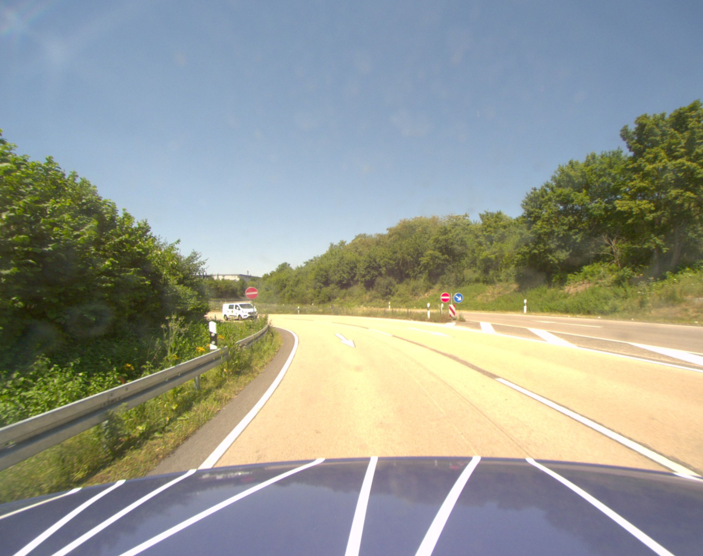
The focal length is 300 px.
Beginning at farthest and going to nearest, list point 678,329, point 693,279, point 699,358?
point 693,279
point 678,329
point 699,358

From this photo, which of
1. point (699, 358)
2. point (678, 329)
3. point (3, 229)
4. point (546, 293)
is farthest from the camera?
point (546, 293)

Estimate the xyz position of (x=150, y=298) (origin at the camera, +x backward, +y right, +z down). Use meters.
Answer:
(-10.46, -6.48, 0.72)

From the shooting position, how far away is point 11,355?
632 cm

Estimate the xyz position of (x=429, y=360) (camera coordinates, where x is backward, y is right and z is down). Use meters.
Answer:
(-7.91, 2.17, 2.23)

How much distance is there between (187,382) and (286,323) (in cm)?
2168

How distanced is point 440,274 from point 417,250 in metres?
6.90

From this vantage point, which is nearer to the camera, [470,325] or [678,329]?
[678,329]

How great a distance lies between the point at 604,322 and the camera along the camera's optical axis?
570 inches

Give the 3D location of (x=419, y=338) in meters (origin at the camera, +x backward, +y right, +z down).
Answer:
(-12.22, 2.89, 2.52)

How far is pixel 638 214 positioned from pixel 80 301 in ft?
104

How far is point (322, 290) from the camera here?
7194 centimetres

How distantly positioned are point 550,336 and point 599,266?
64.3ft

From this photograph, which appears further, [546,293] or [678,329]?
[546,293]

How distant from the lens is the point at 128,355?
727 cm

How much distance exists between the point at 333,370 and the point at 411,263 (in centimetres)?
4750

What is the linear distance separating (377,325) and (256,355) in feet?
35.5

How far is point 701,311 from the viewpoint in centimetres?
1222

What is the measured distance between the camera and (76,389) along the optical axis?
5.75 meters

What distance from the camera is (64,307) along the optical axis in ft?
22.7

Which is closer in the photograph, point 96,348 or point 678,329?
point 96,348

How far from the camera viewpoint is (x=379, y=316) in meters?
26.5

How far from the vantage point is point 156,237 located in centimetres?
1729
